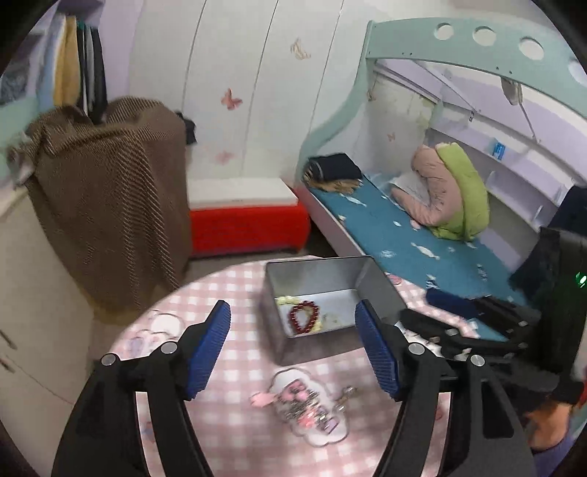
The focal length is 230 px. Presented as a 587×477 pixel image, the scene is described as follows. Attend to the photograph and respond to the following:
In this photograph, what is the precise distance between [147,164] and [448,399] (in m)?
0.78

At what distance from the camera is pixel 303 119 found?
4.261ft

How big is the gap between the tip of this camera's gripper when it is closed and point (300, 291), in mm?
167

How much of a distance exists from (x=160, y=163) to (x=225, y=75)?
0.79 metres

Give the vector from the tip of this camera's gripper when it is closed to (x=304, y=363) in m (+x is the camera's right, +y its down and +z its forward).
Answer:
(0.011, 0.095, 0.097)

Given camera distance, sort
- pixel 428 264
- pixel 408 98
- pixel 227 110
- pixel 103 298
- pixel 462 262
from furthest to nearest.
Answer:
pixel 408 98
pixel 227 110
pixel 462 262
pixel 428 264
pixel 103 298

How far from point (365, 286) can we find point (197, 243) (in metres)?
1.07

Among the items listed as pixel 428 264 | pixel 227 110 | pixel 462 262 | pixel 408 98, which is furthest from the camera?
pixel 408 98

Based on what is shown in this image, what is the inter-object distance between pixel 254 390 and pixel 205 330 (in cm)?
15.0

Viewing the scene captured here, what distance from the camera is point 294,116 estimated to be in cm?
127.1

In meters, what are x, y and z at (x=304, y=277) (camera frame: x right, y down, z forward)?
(0.011, 0.039, 0.278)

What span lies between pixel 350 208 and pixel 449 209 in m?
0.63

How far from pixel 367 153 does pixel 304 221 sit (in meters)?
0.80

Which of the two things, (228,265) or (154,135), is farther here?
(228,265)

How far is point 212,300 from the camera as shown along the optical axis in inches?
10.65

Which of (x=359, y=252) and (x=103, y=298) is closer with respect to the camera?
(x=103, y=298)

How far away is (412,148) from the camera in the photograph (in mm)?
1701

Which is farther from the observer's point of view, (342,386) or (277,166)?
(277,166)

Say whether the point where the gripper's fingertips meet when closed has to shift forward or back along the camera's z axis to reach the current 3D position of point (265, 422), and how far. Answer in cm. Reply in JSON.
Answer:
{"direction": "forward", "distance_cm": 3.6}

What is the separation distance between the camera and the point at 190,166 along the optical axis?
1.24m

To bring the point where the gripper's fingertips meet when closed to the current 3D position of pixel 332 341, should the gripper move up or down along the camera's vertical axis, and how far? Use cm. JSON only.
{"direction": "down", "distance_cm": 5.8}

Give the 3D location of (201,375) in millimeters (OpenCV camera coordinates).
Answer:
(-37, 51, 73)

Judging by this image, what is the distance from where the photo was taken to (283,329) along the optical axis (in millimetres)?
184

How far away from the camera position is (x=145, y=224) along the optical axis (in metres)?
0.56

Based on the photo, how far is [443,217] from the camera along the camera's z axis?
1.16 m

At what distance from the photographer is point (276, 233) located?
1.34 meters

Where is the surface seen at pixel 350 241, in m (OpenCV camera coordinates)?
(0.259, -0.018, 1.040)
